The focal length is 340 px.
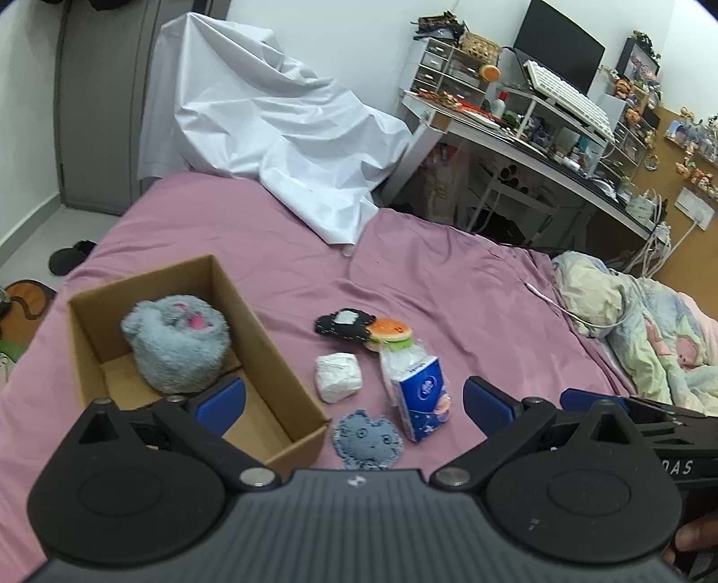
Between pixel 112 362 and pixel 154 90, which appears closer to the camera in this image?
pixel 112 362

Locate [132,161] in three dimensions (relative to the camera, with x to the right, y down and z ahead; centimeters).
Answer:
(-84.9, -52.7, 98.6)

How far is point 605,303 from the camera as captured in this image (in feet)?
1.712

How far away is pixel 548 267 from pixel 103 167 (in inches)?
60.92

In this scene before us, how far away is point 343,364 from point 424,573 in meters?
0.286

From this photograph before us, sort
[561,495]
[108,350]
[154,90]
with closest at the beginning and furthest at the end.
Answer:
[561,495] → [108,350] → [154,90]

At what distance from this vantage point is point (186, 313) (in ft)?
0.904

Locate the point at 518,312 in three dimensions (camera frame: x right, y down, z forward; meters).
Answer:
(0.287, 0.024, 0.536)

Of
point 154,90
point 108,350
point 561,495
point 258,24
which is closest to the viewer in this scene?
point 561,495

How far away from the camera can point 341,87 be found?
841 millimetres

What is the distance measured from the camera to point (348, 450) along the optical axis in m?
0.272

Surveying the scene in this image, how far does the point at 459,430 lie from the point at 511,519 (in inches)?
12.13

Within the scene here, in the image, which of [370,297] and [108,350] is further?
[370,297]

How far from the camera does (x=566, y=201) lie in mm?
1148

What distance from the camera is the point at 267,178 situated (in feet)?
1.914

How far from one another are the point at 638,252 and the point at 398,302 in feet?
2.979

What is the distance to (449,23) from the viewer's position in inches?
26.61

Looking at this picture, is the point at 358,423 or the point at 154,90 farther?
the point at 154,90

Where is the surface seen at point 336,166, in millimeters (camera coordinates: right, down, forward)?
(-42, -298, 706)

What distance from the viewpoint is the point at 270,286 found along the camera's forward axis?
41.5 centimetres

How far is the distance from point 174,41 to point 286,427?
29.85 inches

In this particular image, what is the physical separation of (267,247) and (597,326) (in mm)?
617

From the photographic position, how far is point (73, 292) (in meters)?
0.307
